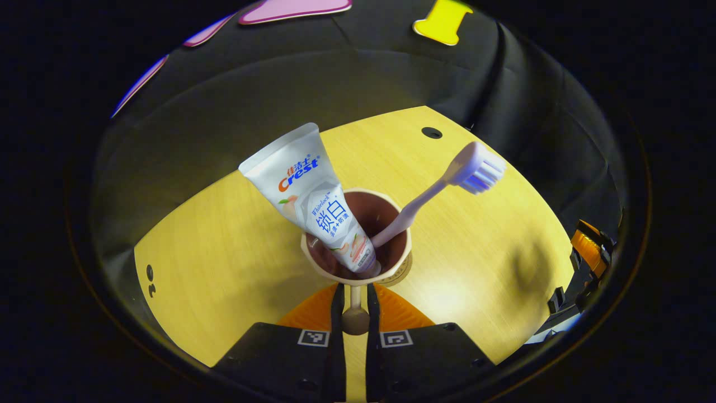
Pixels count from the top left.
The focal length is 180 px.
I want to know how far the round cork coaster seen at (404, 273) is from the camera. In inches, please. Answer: Approx. 9.0 inches.
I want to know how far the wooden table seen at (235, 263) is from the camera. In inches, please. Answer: Approx. 9.0 inches.
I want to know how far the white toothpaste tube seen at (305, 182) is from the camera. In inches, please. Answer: Approx. 3.4 inches.
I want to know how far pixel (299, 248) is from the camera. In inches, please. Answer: Approx. 9.7 inches.
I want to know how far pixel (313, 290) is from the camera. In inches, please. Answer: Approx. 8.5 inches.
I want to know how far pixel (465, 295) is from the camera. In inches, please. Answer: Approx. 8.0 inches.
